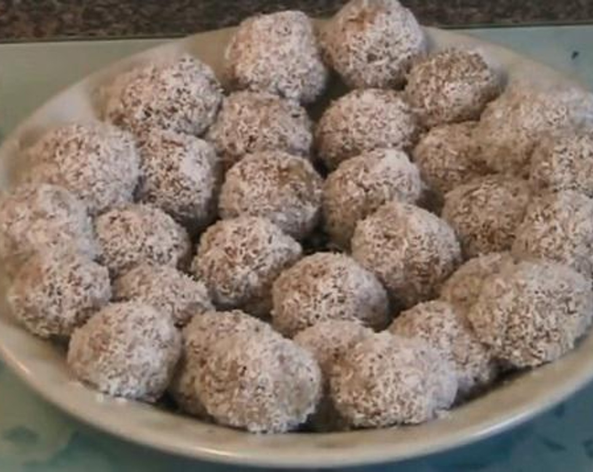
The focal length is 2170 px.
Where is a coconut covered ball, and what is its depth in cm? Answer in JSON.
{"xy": [391, 382], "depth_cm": 57.2}
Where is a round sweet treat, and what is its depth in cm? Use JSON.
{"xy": [260, 383], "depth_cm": 57.1}
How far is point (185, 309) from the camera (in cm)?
61.1
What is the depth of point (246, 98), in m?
0.686
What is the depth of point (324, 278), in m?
0.609
